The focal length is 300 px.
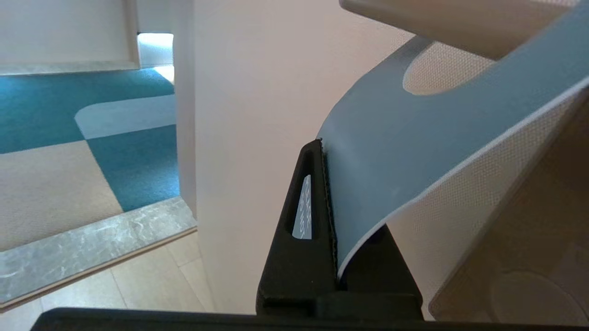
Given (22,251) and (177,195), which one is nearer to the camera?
(22,251)

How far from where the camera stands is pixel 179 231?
4.103ft

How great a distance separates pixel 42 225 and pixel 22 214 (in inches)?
4.41

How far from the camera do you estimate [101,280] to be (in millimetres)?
1032

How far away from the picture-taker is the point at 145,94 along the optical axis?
228.3cm

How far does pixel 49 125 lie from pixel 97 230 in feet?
3.218

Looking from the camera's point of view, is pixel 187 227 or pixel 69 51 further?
pixel 69 51

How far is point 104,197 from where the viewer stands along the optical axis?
1337 mm

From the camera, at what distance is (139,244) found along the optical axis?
116.3cm

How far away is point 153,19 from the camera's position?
2.646 metres

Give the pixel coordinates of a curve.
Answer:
[413,151]

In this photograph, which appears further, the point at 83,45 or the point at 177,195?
the point at 83,45

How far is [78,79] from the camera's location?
228.5 centimetres

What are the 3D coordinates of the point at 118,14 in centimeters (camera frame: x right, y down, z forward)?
(-147.0, -128.3, 246.5)

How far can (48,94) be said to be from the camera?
2.017 meters

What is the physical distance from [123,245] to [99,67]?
2048mm

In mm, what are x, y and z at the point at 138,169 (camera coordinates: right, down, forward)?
(-819, 11, 1559)

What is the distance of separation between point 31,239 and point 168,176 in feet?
1.943
